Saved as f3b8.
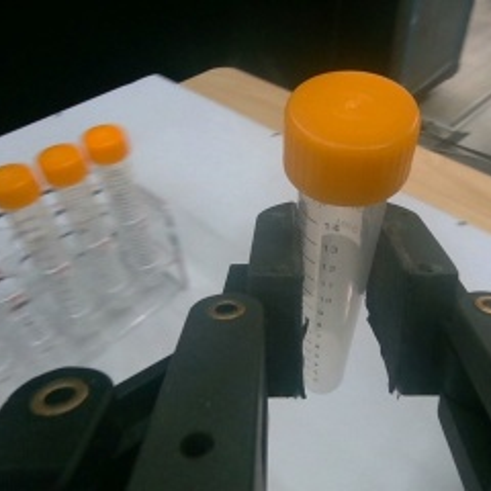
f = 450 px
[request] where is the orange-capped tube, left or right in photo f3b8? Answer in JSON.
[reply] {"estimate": "right"}
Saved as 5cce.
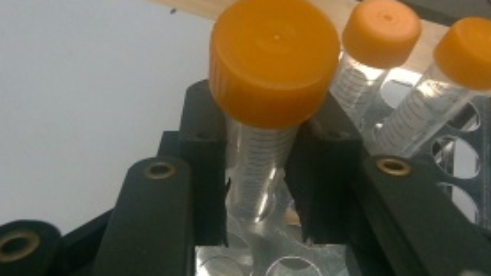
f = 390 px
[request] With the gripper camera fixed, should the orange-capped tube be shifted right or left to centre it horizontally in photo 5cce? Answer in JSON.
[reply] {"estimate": "left"}
